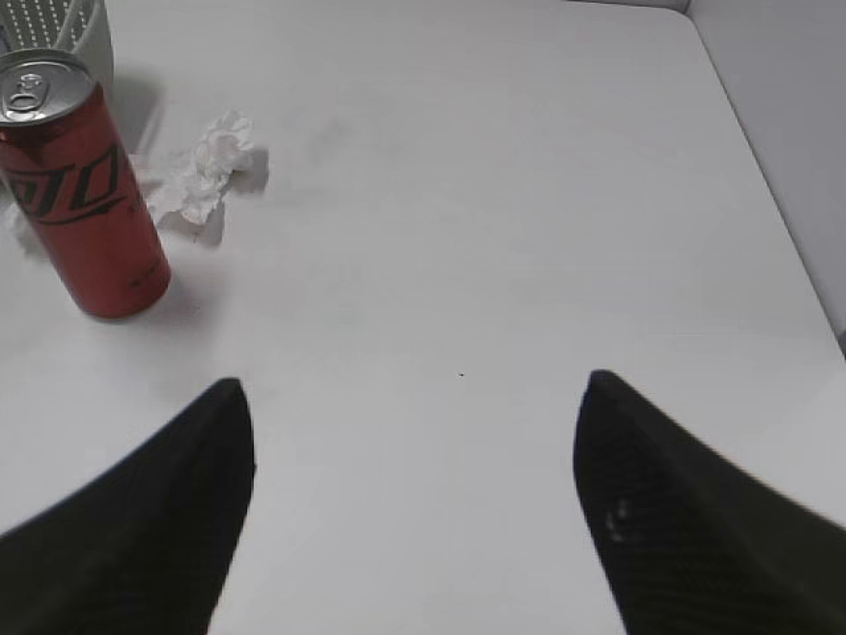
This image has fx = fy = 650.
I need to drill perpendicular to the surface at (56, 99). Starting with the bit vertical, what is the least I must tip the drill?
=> 8°
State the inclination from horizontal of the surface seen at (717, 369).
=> 0°
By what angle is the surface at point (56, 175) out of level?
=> 89°
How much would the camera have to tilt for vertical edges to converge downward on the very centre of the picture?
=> 36°
